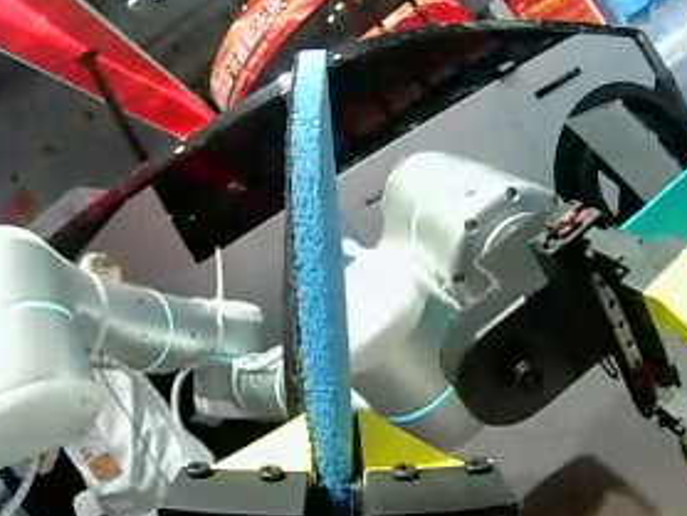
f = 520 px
What's the depth to pixel (35, 420)?
A. 0.66 m B. 0.18 m C. 0.34 m
Answer: C
Estimate how far pixel (184, 159) lies from pixel (579, 38) in the physical scene.
A. 0.68 m B. 2.31 m C. 1.26 m
Answer: B
Tell me how far into the scene pixel (184, 159) sits, measured from the camera.
A. 4.34 m B. 2.66 m
Answer: B
Say how far pixel (174, 174) is from pixel (154, 238).
A. 0.69 m B. 2.54 m C. 1.33 m D. 0.36 m
Answer: D
Estimate how far from the lens pixel (154, 238) is.
A. 2.70 m B. 1.23 m C. 5.93 m
Answer: A
How far into the scene is pixel (579, 38), counting from the camera?
A. 1.22 m B. 11.58 m C. 2.59 m D. 5.47 m
Answer: C
